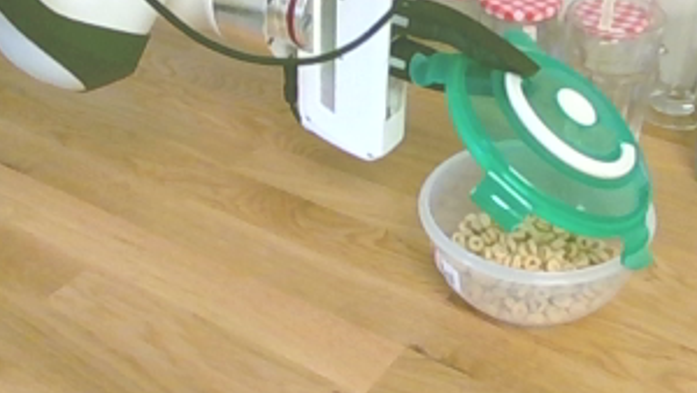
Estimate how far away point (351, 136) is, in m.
0.645
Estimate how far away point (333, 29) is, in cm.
61.0
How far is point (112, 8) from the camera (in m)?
0.548
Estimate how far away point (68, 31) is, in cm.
52.8
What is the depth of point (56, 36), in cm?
52.2
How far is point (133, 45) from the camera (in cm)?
56.9
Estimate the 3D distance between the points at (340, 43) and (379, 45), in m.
0.032
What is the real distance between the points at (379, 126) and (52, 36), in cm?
22.3
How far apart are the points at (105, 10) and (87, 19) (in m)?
0.013
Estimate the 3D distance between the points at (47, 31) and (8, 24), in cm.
2.2
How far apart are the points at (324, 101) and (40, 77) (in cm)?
19.0
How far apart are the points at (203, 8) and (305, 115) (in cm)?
10.6
